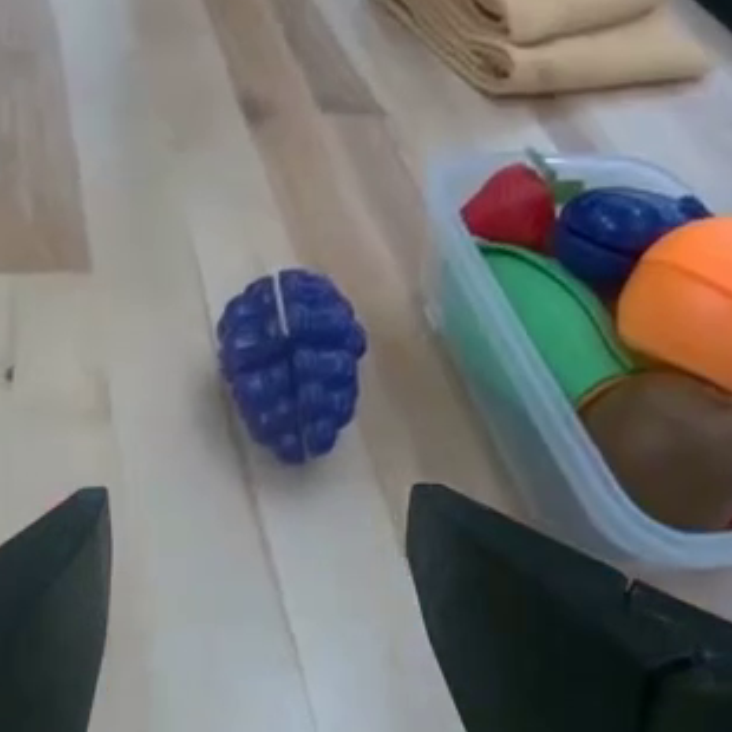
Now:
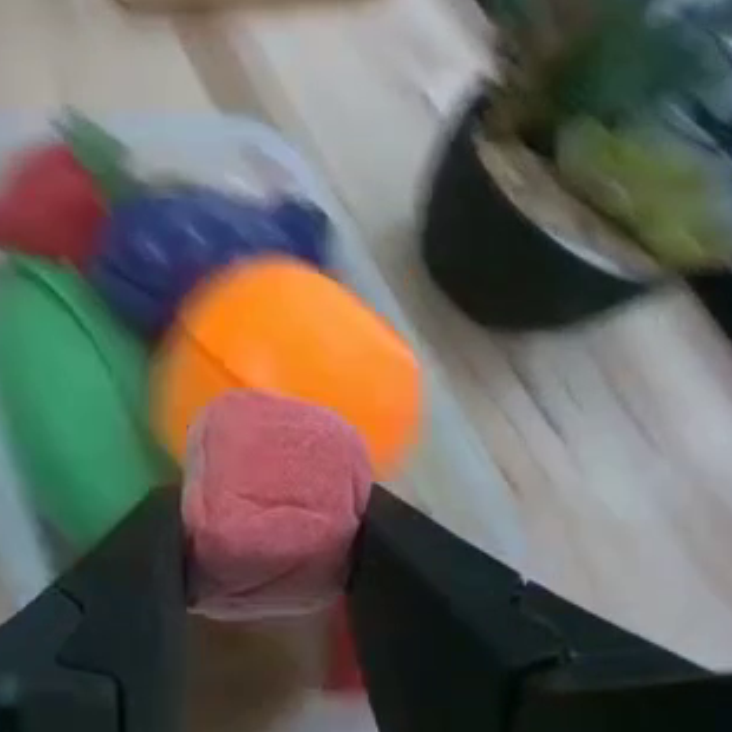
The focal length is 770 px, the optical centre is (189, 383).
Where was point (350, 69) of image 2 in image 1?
[679, 140]
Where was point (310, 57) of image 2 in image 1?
[644, 132]
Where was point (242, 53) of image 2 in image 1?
[583, 126]
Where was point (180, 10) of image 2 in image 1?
[534, 99]
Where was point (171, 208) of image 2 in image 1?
[619, 200]
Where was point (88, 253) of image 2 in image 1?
[549, 235]
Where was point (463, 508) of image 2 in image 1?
out of view
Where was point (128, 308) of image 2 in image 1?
[585, 268]
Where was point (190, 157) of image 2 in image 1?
hidden
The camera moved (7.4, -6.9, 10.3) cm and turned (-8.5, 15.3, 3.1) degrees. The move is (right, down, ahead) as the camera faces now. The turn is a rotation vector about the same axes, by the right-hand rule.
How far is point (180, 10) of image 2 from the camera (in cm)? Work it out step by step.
Same point in image 1: (534, 99)
Lens distortion: small
With the camera's turn undone = (534, 99) rotated by (8.5, -15.3, -3.1) degrees = (305, -24)
Parallax in x = 305 - 180 = 125 px
Pixels from centre = 305 - 189 = 116 px
Depth = (focal length · move right - pixels from centre · move ahead) / parallax = (770 · 7.4 - 116 · 10.3) / 125 = (5698 - 1194.8) / 125 = 4503.2 / 125 = 36.0 cm
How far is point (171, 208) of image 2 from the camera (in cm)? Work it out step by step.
Same point in image 1: (619, 200)
Lens distortion: small
With the camera's turn undone = (619, 200) rotated by (8.5, -15.3, -3.1) degrees = (380, 83)
Parallax in x = 380 - 171 = 209 px
Pixels from centre = 380 - 189 = 191 px
Depth = (focal length · move right - pixels from centre · move ahead) / parallax = (770 · 7.4 - 191 · 10.3) / 209 = (5698 - 1967.3) / 209 = 3730.7 / 209 = 17.9 cm
